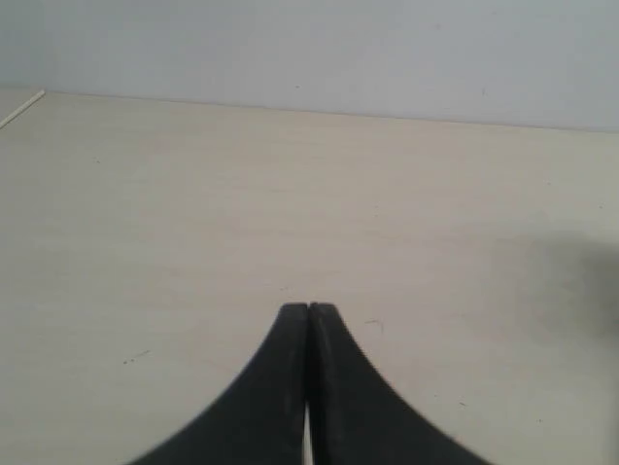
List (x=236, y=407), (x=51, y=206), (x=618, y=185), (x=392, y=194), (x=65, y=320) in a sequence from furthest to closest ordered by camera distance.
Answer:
(x=618, y=185)
(x=392, y=194)
(x=51, y=206)
(x=65, y=320)
(x=236, y=407)

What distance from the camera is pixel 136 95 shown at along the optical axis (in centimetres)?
63.6

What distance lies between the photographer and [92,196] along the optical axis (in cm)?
45.9

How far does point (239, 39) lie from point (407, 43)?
0.679 feet

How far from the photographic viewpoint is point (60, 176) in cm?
48.2

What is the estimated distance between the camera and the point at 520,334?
0.36 m

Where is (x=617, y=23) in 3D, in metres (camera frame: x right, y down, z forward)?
(0.370, -0.250, 0.569)

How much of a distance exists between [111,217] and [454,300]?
12.07 inches

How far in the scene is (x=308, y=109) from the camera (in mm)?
645

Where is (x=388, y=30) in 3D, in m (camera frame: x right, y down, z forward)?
(0.095, -0.244, 0.571)

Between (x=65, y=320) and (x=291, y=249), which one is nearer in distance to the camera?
(x=65, y=320)

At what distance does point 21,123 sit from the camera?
0.57 metres

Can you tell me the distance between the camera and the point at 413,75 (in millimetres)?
610

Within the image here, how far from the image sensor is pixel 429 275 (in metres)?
0.40

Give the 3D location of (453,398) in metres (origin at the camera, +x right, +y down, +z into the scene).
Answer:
(0.091, 0.105, 0.312)

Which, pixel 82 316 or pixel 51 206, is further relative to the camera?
pixel 51 206

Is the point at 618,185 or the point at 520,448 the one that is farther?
the point at 618,185

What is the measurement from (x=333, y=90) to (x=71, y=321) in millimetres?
428

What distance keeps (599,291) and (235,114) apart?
456 mm

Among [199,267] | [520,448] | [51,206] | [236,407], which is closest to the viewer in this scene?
[236,407]

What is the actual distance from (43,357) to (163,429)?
3.92 inches

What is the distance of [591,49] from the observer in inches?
23.19

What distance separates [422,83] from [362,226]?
0.27 meters
